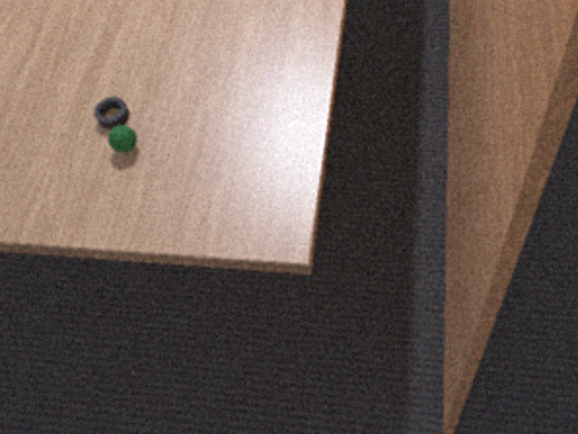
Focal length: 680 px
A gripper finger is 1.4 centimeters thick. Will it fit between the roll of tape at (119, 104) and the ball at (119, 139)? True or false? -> true
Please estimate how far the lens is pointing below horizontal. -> 60°
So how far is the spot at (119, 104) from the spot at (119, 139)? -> 8.3 centimeters
